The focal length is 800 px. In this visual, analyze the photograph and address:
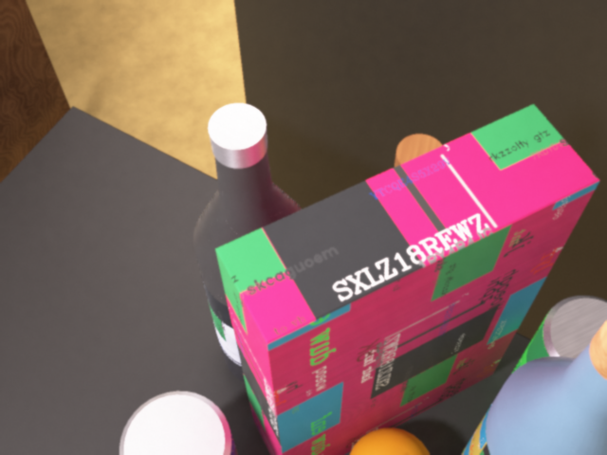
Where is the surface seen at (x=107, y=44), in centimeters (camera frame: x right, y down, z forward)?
(-45.1, -42.2, 183.5)

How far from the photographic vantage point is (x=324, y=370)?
0.437 metres

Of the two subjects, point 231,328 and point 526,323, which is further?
point 526,323

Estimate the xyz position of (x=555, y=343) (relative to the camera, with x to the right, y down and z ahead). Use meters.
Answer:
(0.171, 0.079, 0.543)

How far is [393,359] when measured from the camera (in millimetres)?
485

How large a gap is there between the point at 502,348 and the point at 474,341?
0.066 m

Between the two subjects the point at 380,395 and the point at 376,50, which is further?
the point at 376,50

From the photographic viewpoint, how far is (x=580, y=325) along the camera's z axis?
549 mm

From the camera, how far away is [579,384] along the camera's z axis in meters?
0.385

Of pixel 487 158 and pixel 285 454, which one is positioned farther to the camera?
pixel 285 454

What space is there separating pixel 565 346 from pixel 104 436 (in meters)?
0.361

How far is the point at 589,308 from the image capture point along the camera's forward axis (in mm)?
556

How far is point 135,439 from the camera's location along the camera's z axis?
0.525 m

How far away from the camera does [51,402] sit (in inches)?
25.68

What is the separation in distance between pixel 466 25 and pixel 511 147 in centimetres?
46.6

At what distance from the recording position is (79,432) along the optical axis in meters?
0.639

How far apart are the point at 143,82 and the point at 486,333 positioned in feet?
4.526

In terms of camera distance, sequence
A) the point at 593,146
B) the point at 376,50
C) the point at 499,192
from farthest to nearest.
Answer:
1. the point at 376,50
2. the point at 593,146
3. the point at 499,192

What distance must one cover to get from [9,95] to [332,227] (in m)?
0.476

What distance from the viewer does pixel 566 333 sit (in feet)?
1.793

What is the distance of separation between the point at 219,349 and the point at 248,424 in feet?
0.229

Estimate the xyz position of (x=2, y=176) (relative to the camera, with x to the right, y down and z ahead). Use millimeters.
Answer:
(-301, -51, 797)

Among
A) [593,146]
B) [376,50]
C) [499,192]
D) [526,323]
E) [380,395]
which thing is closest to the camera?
[499,192]
